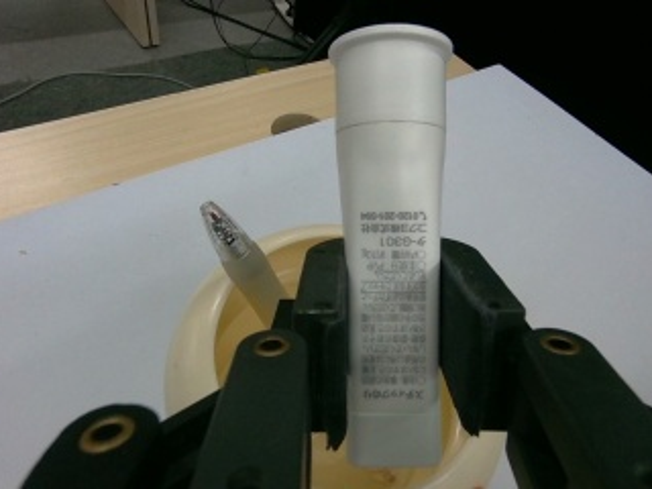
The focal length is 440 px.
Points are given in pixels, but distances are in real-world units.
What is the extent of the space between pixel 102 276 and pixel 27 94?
4.419ft

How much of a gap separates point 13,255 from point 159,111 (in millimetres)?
164

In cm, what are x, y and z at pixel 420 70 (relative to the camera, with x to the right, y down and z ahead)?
(1.9, -3.5, 8.7)

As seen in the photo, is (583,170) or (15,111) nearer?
(583,170)

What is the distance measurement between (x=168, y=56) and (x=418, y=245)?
5.402 ft

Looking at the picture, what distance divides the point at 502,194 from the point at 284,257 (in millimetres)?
243

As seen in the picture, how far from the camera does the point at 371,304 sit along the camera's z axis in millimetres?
90

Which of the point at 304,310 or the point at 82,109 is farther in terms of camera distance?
the point at 82,109

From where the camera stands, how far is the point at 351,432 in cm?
9.1

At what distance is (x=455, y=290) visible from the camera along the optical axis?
8.4 cm

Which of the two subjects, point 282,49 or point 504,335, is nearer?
point 504,335

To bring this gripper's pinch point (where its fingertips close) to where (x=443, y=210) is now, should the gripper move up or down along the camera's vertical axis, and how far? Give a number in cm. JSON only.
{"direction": "up", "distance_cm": 3.1}

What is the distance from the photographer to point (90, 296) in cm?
22.9

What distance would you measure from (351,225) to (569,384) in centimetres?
4.9

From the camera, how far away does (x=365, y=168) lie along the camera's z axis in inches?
3.52

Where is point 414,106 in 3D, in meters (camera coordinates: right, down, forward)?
(0.018, -0.027, 0.087)

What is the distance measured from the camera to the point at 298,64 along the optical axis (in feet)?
5.258

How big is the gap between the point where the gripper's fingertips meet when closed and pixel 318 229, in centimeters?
4.4

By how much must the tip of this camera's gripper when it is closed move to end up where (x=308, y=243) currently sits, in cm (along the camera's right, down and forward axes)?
(-2.2, -0.8, 3.5)

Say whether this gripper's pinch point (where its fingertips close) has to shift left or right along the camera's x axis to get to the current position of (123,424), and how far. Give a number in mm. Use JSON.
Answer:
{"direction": "left", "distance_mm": 43}

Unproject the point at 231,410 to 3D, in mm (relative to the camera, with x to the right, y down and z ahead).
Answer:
(-12, 21, 58)

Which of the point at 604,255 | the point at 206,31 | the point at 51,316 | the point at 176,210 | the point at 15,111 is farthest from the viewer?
the point at 206,31

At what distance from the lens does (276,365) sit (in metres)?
0.067

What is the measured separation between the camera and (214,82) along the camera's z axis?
1.468 metres

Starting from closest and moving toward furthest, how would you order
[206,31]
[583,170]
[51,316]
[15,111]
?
1. [51,316]
2. [583,170]
3. [15,111]
4. [206,31]

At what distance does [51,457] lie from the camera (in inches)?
2.15
